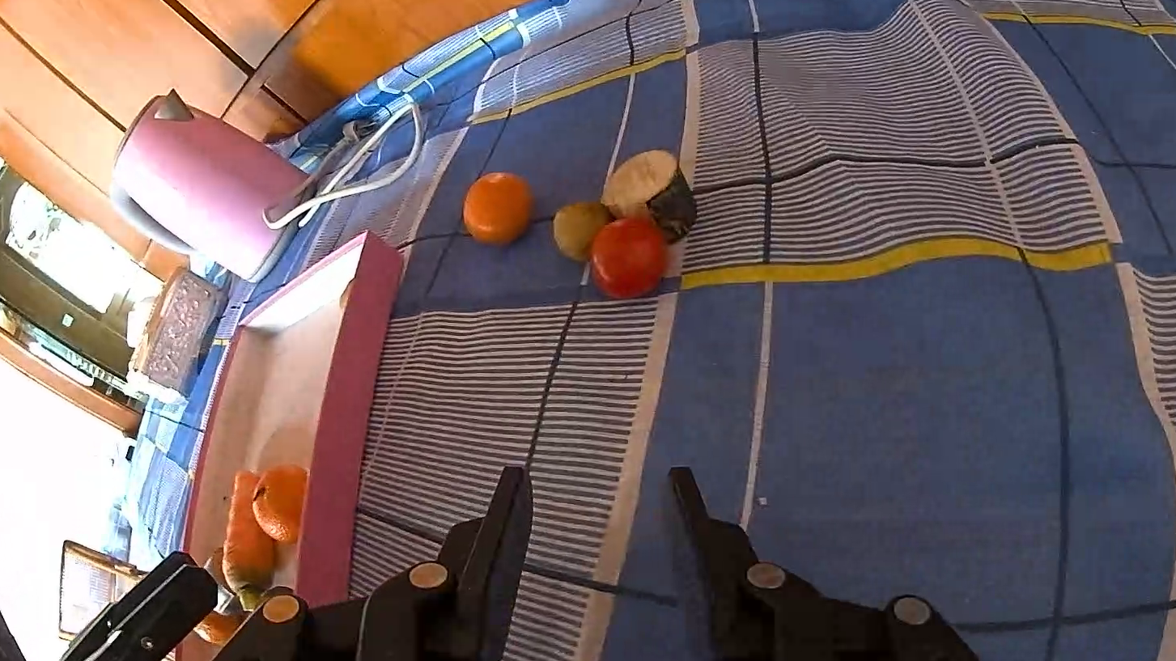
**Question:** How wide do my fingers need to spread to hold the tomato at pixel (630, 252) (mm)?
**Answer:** ~28 mm

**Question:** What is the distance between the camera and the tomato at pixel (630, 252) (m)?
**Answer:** ~0.177 m

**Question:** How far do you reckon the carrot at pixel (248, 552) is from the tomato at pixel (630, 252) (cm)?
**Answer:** ~24.3 cm

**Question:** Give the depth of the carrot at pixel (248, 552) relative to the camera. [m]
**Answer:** ~0.200 m

